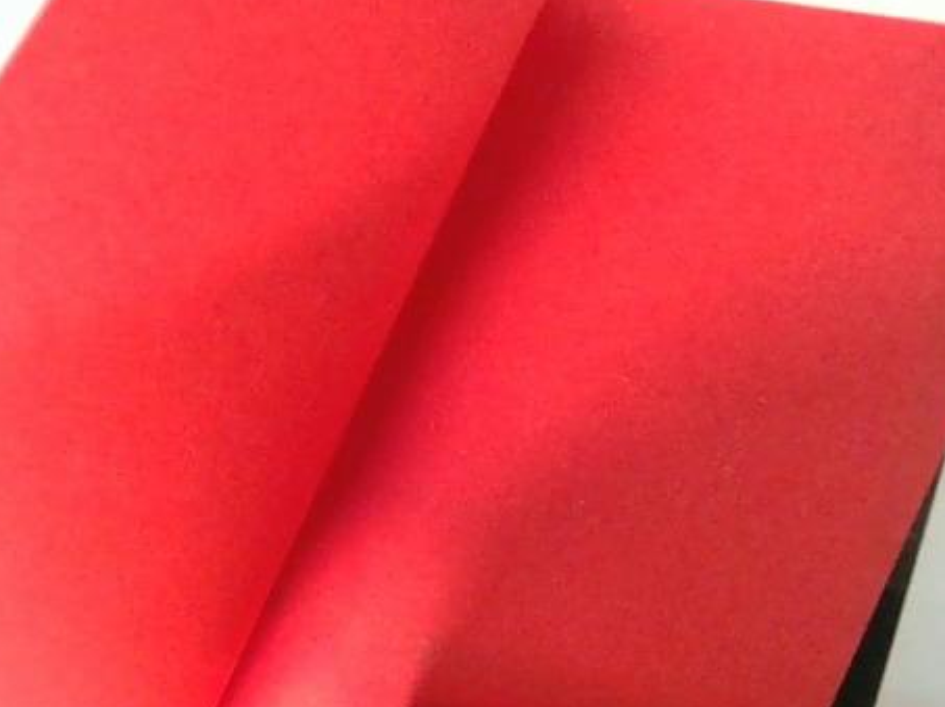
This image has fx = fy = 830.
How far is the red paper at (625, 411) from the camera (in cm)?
7.5
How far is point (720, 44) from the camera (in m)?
0.071
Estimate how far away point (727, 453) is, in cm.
7.4
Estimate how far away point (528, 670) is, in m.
0.083
